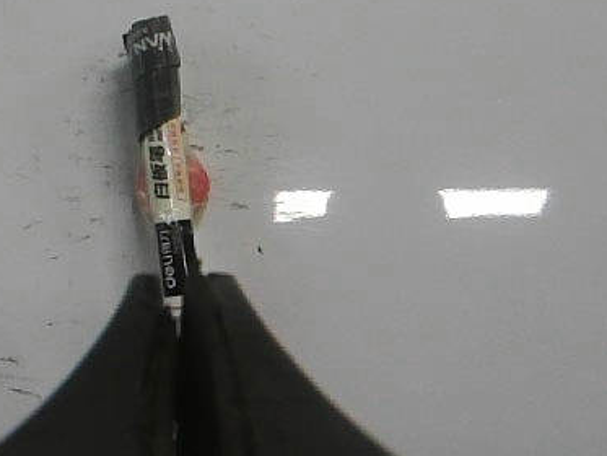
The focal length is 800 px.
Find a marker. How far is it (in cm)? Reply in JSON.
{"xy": [150, 46], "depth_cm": 30.3}
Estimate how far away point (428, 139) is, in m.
0.33
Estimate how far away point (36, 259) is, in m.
0.33
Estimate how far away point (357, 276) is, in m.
0.32
